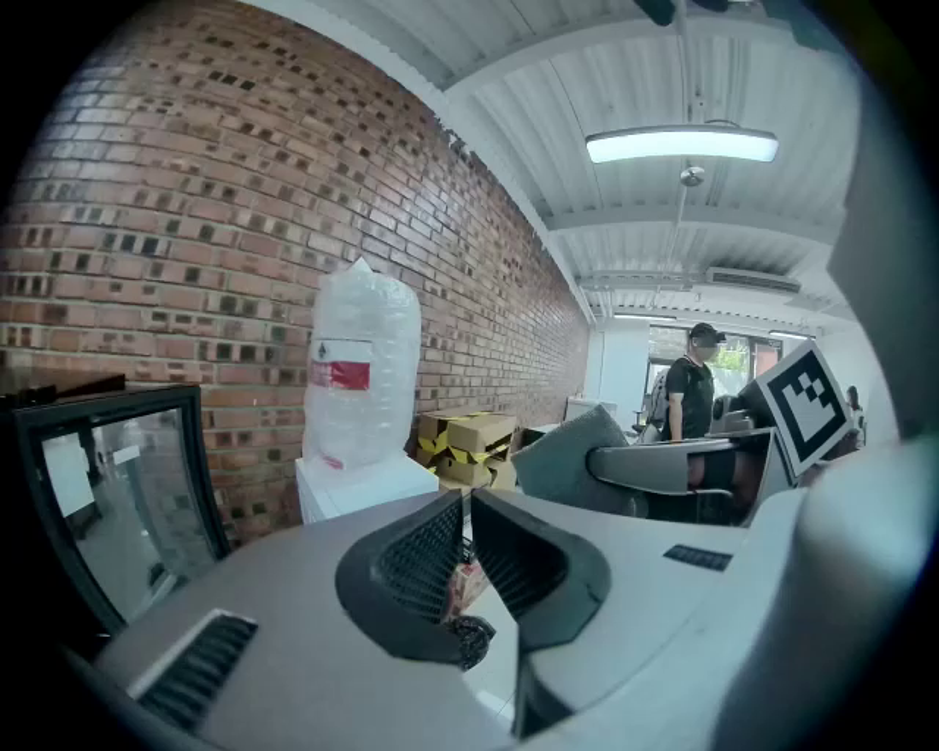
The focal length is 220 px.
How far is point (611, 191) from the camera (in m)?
1.527
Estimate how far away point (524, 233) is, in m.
1.638
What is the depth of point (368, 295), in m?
0.407
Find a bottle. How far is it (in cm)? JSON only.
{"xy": [367, 317], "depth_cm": 41.0}
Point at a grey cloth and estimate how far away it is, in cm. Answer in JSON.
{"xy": [552, 465], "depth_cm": 16.7}
